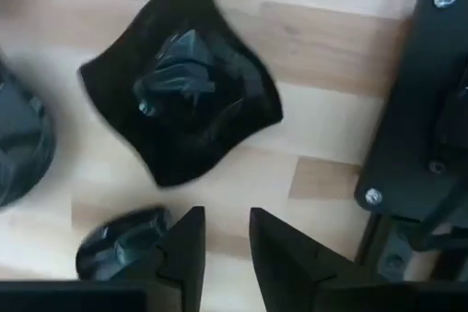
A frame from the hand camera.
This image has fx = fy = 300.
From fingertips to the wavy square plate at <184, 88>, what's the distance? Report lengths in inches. about 3.1 in
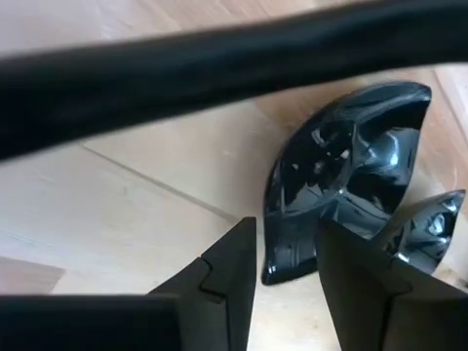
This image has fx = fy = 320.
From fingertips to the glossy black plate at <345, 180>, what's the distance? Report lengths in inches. about 1.7 in
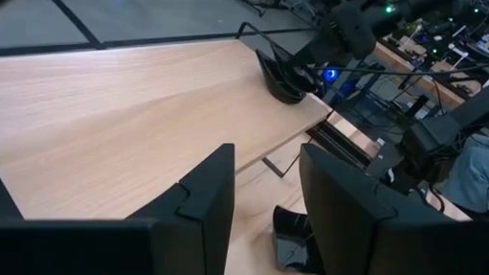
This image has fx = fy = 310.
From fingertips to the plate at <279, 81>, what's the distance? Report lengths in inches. about 12.7 in
